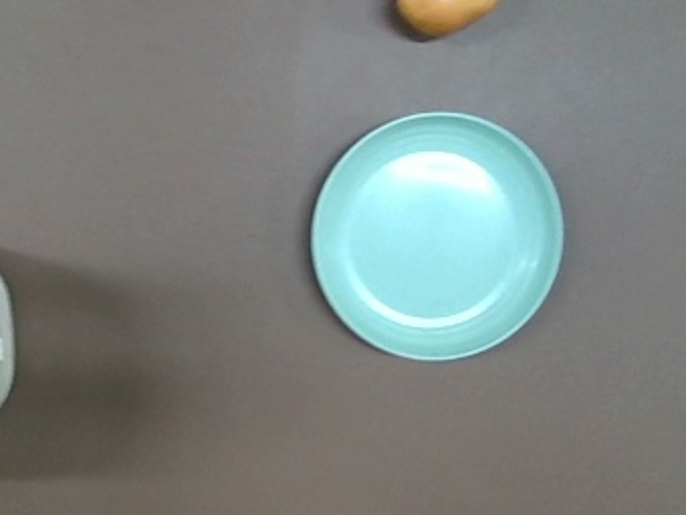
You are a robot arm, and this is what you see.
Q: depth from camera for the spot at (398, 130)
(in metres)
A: 0.62 m
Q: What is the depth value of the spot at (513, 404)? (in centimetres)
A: 67 cm
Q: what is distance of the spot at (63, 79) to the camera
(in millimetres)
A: 611 mm
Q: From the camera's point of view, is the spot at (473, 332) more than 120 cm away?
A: nope
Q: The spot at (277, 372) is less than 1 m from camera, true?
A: yep
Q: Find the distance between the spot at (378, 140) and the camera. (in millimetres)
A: 618 mm
